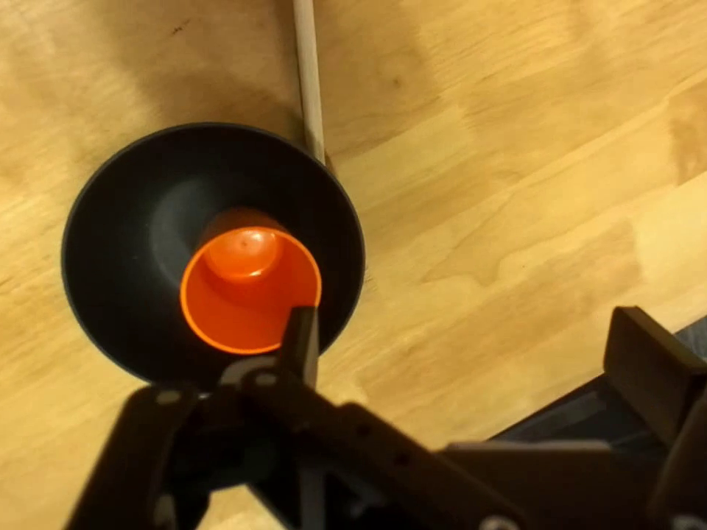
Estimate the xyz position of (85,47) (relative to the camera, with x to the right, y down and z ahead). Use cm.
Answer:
(-15.6, -12.6, 31.8)

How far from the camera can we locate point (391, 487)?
0.078 m

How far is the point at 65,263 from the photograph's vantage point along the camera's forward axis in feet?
1.000

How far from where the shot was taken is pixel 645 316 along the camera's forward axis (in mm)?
145

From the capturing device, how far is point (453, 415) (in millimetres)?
489

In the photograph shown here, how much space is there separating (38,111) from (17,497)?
0.296 m

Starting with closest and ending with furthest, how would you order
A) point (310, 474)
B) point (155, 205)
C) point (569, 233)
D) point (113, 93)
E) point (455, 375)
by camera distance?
1. point (310, 474)
2. point (113, 93)
3. point (155, 205)
4. point (569, 233)
5. point (455, 375)

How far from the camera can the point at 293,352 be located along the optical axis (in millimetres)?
129

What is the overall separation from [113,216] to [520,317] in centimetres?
32.7

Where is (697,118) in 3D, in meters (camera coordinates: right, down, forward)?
(0.277, -0.118, 0.430)

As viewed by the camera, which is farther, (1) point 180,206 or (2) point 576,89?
(2) point 576,89

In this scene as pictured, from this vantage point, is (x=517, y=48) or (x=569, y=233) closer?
(x=517, y=48)

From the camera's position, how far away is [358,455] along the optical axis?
0.085 meters

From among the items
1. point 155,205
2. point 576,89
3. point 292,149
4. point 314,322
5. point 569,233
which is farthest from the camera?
point 569,233

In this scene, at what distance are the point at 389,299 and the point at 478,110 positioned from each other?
6.19 inches

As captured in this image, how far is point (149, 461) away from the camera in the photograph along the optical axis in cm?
8.9

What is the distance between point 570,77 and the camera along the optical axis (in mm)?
392

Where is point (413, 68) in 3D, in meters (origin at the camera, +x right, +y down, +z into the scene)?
(0.041, -0.133, 0.365)

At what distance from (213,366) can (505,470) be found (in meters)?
0.307

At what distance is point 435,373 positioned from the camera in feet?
1.530

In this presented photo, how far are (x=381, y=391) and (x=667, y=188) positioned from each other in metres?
0.295

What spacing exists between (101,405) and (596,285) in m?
0.416

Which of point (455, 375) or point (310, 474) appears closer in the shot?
point (310, 474)
